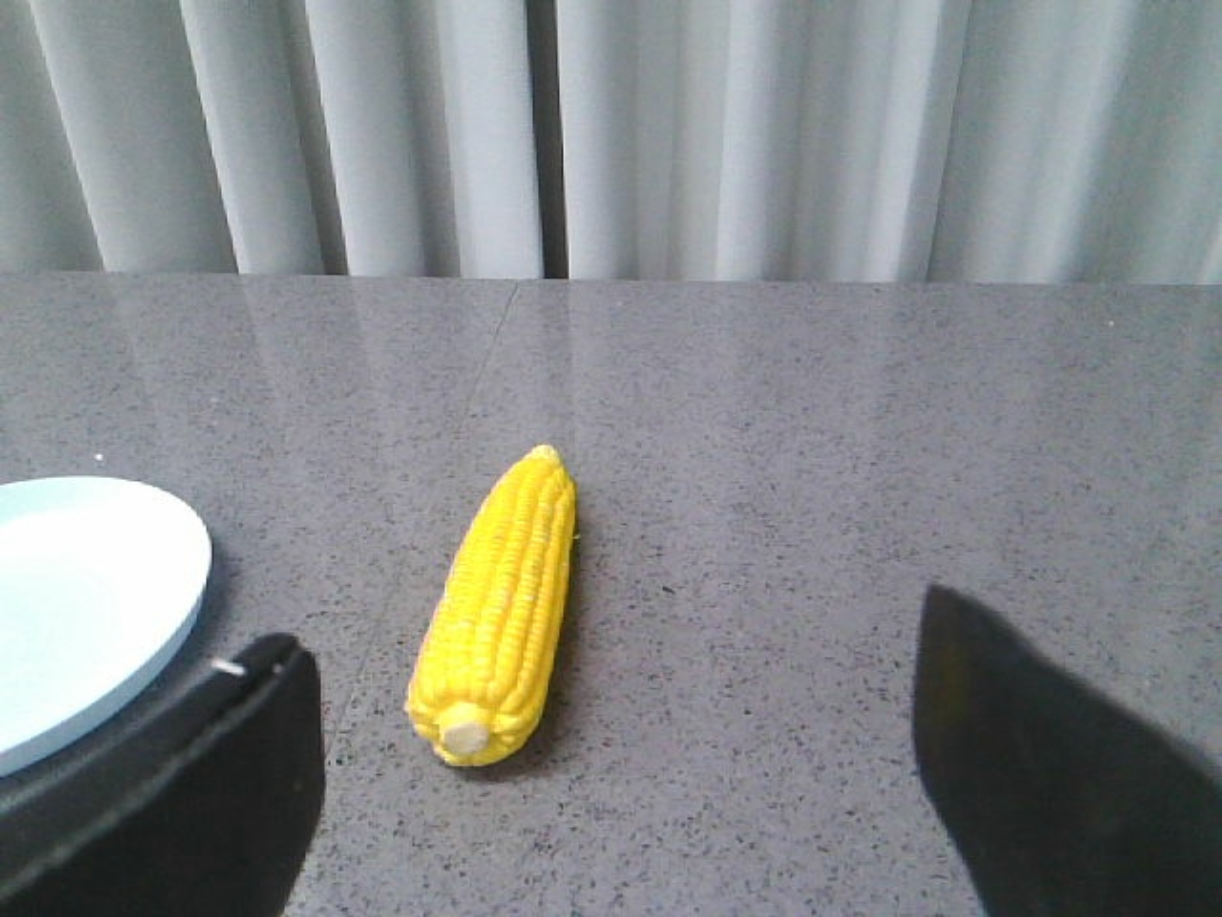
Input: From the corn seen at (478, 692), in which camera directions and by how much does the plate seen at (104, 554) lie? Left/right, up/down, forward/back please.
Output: 19.1 centimetres left, 3.0 centimetres up, 12.6 centimetres forward
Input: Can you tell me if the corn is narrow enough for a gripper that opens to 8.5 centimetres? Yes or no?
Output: yes
